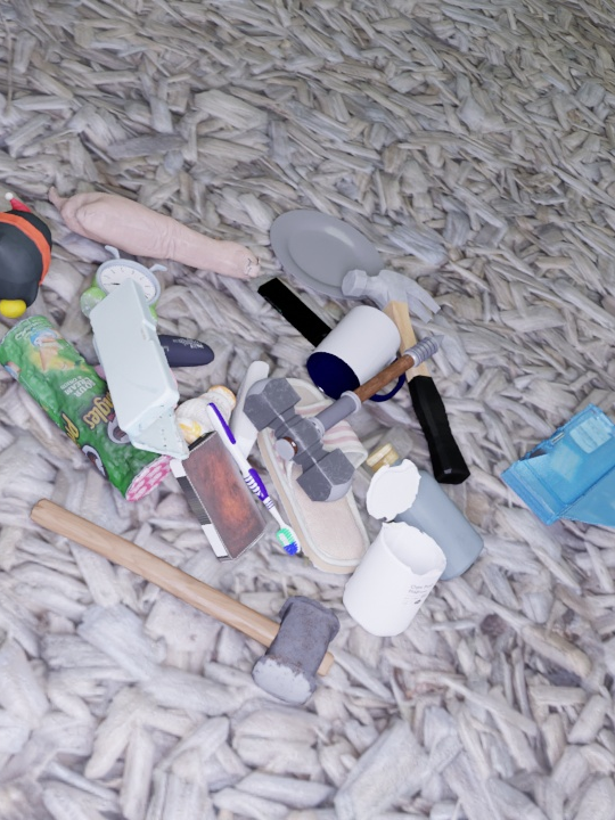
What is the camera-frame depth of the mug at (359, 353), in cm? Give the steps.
Opposite edges: (372, 306), (372, 399)
True span parallel to the image plane ≈ 11.5 cm
Span in pixels = 399 − 306 = 93 px
Focal length ≈ 1050 px
Distance from the camera = focal length × true span / span in pixels = 1050 × 11.5 / 93 = 129.8 cm
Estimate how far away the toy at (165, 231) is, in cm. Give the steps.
Opposite edges: (48, 197), (260, 272)
True span parallel to the image plane ≈ 28.6 cm
Span in pixels = √((260 − 48)² + (272 − 197)²) = 225 px
Distance from the camera = focal length × true span / span in pixels = 1050 × 28.6 / 225 = 133.5 cm
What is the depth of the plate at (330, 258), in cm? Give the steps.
Opposite edges: (299, 209), (375, 275)
True span parallel to the image plane ≈ 14.2 cm
Span in pixels = √((375 − 299)² + (275 − 209)²) = 101 px
Distance from the camera = focal length × true span / span in pixels = 1050 × 14.2 / 101 = 147.6 cm
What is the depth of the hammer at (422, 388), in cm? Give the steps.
Opposite edges: (363, 269), (467, 479)
True span parallel to the image plane ≈ 30.4 cm
Span in pixels = √((467 − 363)² + (479 − 269)²) = 234 px
Distance from the camera = focal length × true span / span in pixels = 1050 × 30.4 / 234 = 136.4 cm
